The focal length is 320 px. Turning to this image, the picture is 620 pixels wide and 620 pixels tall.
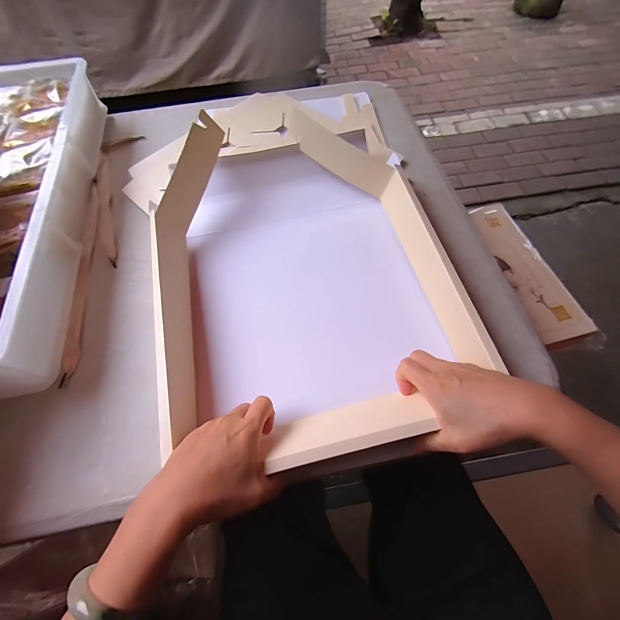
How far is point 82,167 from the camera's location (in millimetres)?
530

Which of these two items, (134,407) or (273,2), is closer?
(134,407)

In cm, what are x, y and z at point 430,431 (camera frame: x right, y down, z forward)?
(11.5, 11.6, 30.6)

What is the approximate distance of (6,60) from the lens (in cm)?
158.7

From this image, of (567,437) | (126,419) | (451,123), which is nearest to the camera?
(567,437)

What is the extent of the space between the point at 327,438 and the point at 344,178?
386 mm

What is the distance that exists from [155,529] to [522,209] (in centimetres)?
192.7

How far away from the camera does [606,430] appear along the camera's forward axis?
247mm

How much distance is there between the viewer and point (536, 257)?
0.728m

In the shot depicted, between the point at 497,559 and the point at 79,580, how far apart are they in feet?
1.583

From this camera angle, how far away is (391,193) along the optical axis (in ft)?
1.541

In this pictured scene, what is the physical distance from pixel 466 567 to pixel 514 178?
5.925 ft

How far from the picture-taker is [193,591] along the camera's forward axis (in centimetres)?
51.3

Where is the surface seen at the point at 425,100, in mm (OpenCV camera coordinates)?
(753, -1372, 2092)

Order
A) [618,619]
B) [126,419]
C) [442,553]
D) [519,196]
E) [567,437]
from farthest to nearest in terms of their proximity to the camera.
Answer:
1. [519,196]
2. [618,619]
3. [442,553]
4. [126,419]
5. [567,437]

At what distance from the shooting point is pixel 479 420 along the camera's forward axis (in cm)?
27.6

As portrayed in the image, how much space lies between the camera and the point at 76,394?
38.8 cm

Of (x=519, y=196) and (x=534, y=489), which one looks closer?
(x=534, y=489)

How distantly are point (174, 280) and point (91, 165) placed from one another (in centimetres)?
33.4

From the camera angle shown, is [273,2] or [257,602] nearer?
[257,602]

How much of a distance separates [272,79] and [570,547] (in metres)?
2.484

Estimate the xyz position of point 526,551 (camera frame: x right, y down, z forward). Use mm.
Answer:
(607, 676, 896)

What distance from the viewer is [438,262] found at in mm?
391
